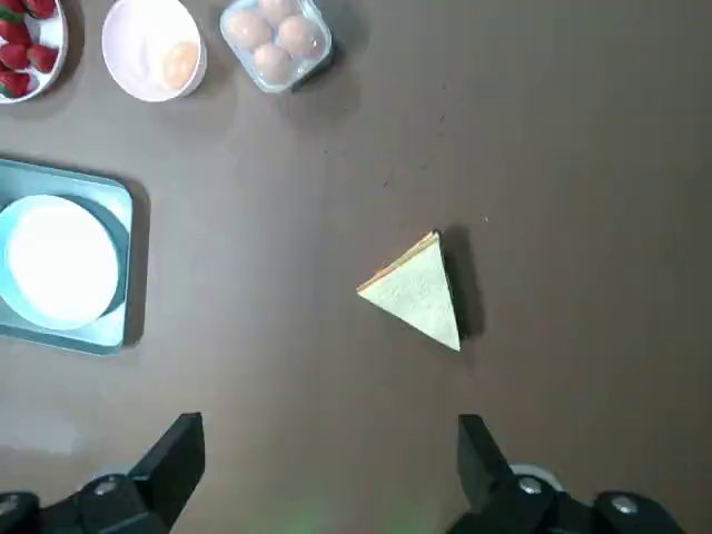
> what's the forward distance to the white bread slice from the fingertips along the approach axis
about 36.4 cm
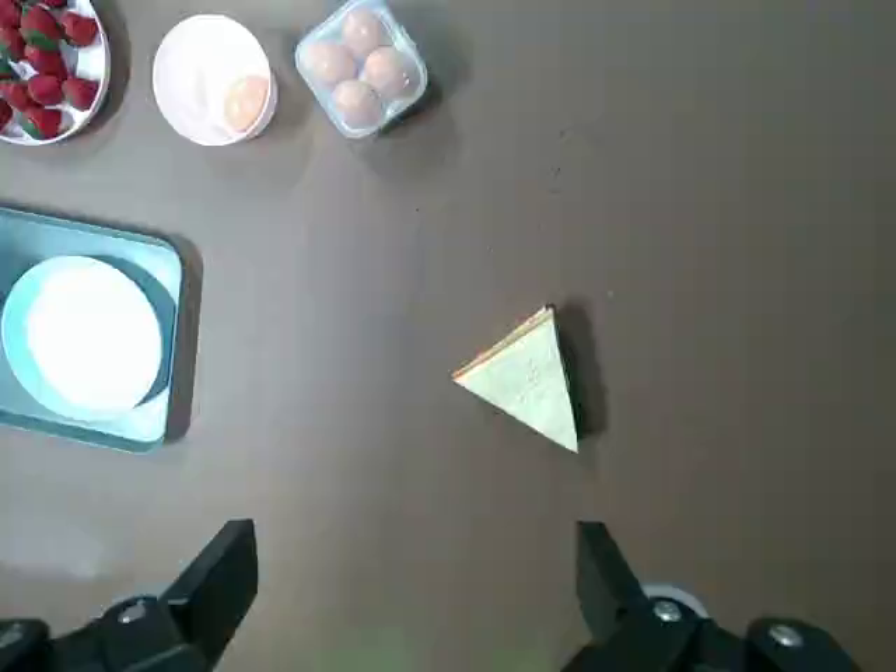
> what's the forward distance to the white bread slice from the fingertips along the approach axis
about 38.2 cm
